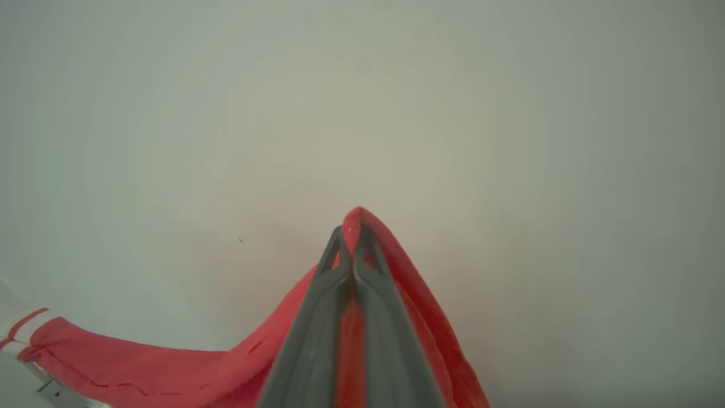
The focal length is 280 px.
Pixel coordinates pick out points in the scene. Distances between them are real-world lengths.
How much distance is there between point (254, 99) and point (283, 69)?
6.6 centimetres

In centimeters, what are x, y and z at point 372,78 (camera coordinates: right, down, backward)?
(0.7, -13.1, -24.2)

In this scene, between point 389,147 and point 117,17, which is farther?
point 117,17

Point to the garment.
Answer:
[422, 294]

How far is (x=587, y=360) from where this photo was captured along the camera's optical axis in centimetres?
29.4

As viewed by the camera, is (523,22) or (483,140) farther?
(483,140)

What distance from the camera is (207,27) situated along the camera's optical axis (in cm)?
33.5

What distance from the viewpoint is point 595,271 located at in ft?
0.829

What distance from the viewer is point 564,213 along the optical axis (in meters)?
0.240

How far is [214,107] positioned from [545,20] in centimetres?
41.4

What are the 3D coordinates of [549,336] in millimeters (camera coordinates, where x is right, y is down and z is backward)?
(202, 120, -297)

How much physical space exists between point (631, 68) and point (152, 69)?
1.856 feet

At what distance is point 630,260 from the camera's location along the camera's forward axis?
239mm

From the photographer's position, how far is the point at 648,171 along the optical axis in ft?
0.677

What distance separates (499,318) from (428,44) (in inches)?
11.16

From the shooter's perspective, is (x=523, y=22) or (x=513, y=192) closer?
(x=523, y=22)

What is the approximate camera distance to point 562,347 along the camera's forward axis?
0.977ft

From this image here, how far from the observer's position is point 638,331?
26.2cm
